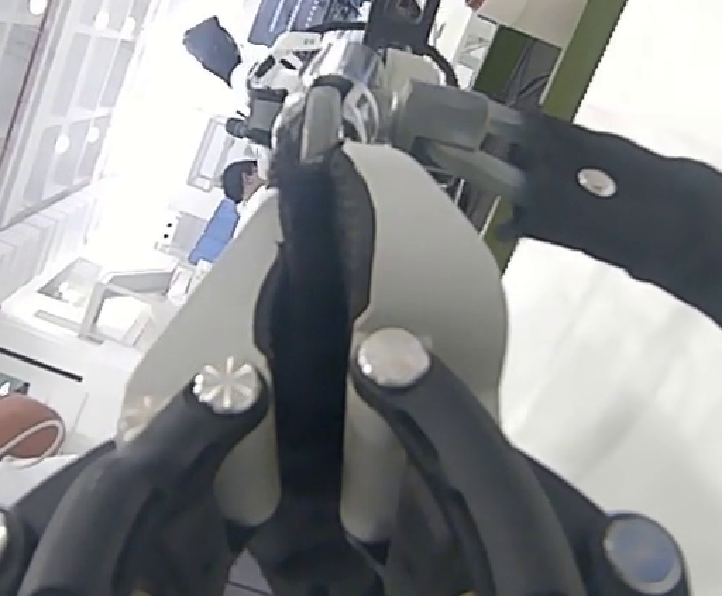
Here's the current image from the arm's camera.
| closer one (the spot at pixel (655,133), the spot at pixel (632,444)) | spot at pixel (632,444) |
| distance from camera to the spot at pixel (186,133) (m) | 6.17 |
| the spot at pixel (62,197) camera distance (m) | 6.34 |
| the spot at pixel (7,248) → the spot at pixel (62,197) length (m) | 0.86 |
